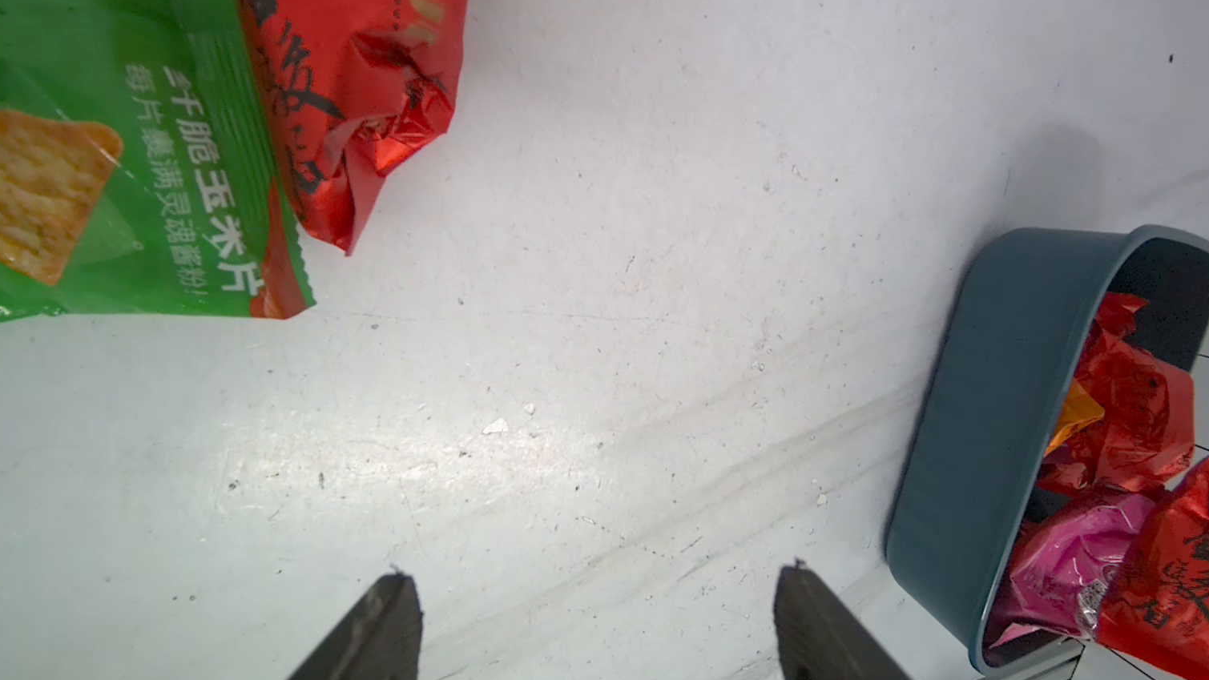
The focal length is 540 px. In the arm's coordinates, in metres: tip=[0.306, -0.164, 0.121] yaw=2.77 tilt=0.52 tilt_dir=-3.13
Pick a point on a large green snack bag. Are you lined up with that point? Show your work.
Large green snack bag: at (28, 146)
Spot straight below the gripper: (428, 366)
Offset right in the picture ≈ -0.076 m
Offset up in the picture ≈ 0.070 m
Picture right, in the arm's axes = (cos(yaw), sin(yaw)) = (cos(2.77), sin(2.77)) = (-0.932, 0.363)
Picture up, in the arm's axes = (-sin(yaw), cos(yaw)) = (-0.363, -0.932)
Move = offset right × picture right + offset up × picture up = -0.076 × (-0.932, 0.363) + 0.070 × (-0.363, -0.932) = (0.045, -0.093) m
Target = tip + move = (0.306, -0.164) + (0.045, -0.093) = (0.351, -0.257) m
Length of the move = √(0.045² + (-0.093)²) = 0.103 m
Lined up (within 0.02 m)? 0.103 ≥ 0.02, so no
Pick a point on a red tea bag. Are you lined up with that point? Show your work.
Red tea bag: at (354, 16)
Spot straight below the gripper: (428, 366)
Offset right in the picture ≈ -0.018 m
Offset up in the picture ≈ 0.094 m
Picture right, in the arm's axes = (cos(yaw), sin(yaw)) = (cos(2.77), sin(2.77)) = (-0.932, 0.363)
Picture up, in the arm's axes = (-sin(yaw), cos(yaw)) = (-0.363, -0.932)
Move = offset right × picture right + offset up × picture up = -0.018 × (-0.932, 0.363) + 0.094 × (-0.363, -0.932) = (-0.017, -0.094) m
Target = tip + move = (0.306, -0.164) + (-0.017, -0.094) = (0.289, -0.258) m
Length of the move = √((-0.017)² + (-0.094)²) = 0.096 m
Lined up (within 0.02 m)? 0.096 ≥ 0.02, so no
